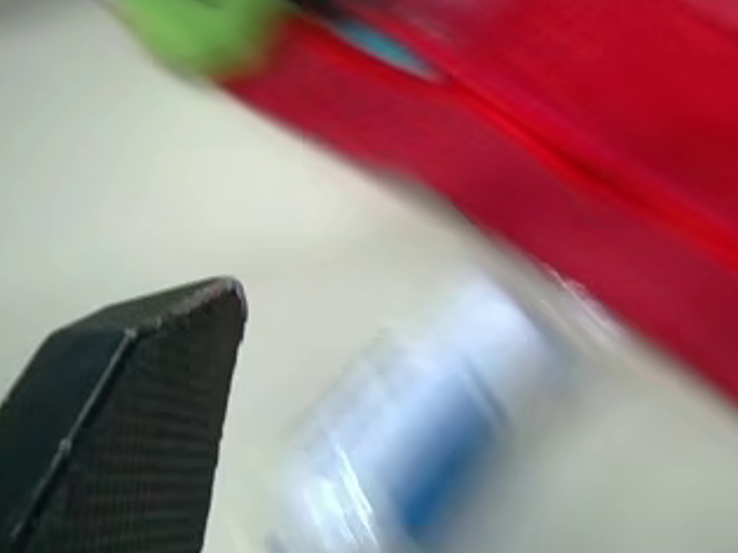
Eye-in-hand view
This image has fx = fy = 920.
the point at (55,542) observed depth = 64 mm
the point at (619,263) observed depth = 285 mm
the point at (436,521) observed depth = 237 mm
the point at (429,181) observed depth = 312 mm
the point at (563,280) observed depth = 287 mm
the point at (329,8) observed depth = 360 mm
